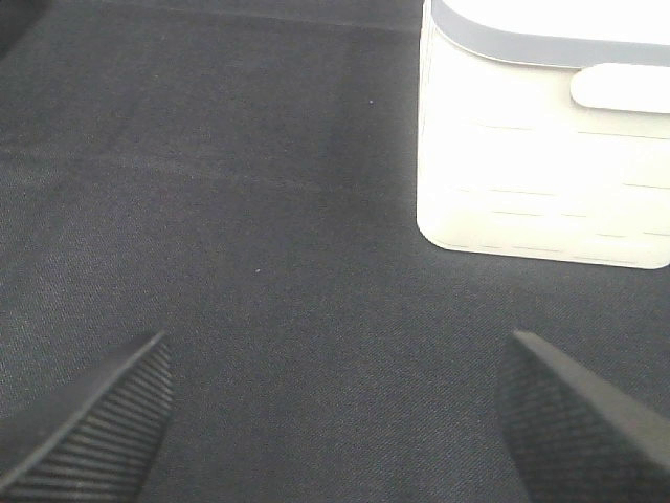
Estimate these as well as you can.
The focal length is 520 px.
### Guess how far the point at 43,160 is from the lens.
Close to 51.7 centimeters.

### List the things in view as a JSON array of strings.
["white object with a grey band", "dark fabric surface", "two ridged gripper fingers"]

### What's the camera's distance to the white bin near 543,137?
Estimated at 32.6 centimeters.

### In this image, which is closer: the point at 498,158 or the point at 2,255?
The point at 498,158 is nearer the lens.

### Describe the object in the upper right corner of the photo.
It is a white, plastic-looking object with rounded corners, a grey band and thin horizontal lines.

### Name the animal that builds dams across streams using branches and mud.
The beaver

### What is the distance between the camera and the point at 129,34?
66.4 centimeters from the camera.

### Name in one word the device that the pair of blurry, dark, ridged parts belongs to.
Gripper

